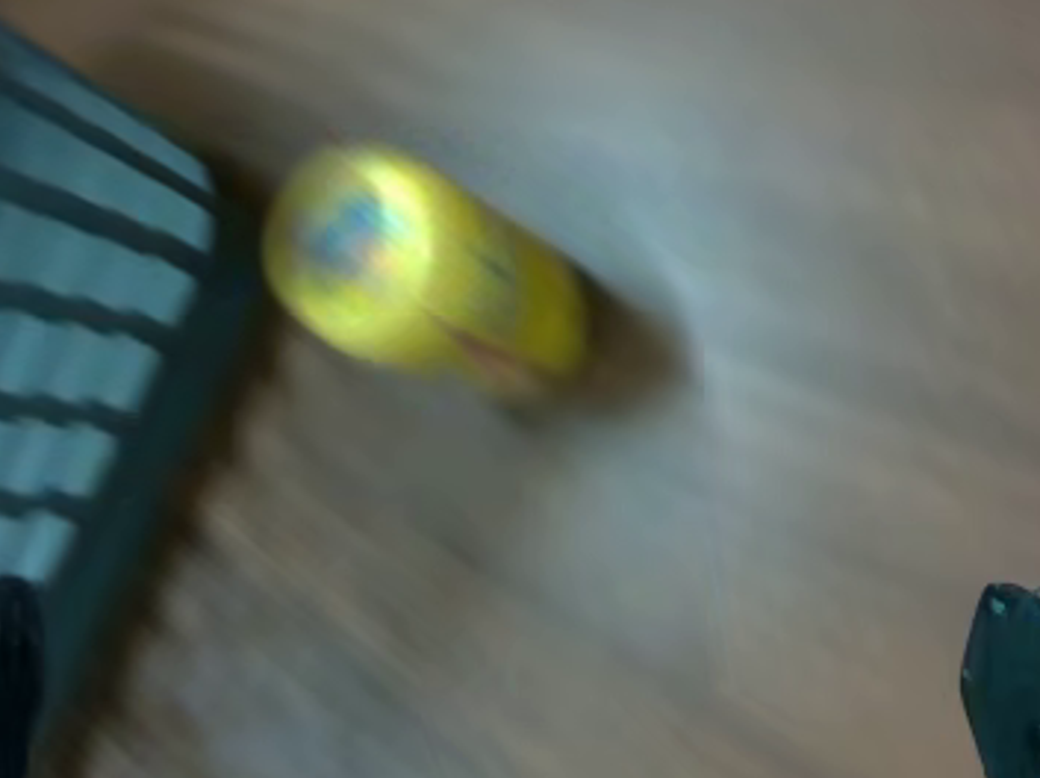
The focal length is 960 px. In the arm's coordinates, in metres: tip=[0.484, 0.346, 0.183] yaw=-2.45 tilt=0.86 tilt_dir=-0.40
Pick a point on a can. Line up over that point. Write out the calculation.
Can: pixel (413, 278)
Going straight down, the gripper lands at: (845, 601)
Offset right in the picture ≈ -0.085 m
Offset up in the picture ≈ 0.079 m
Picture right, in the arm's axes = (cos(yaw), sin(yaw)) = (cos(-2.45), sin(-2.45)) = (-0.770, -0.638)
Picture up, in the arm's axes = (-sin(yaw), cos(yaw)) = (0.638, -0.770)
Move = offset right · picture right + offset up · picture up = -0.085 · (-0.770, -0.638) + 0.079 · (0.638, -0.770) = (0.116, -0.007) m
New position = tip + move = (0.484, 0.346) + (0.116, -0.007) = (0.600, 0.339) m
Length of the move = √(0.116² + (-0.007)²) = 0.116 m
Lined up before the move (within 0.02 m)? 0.116 ≥ 0.02, so no
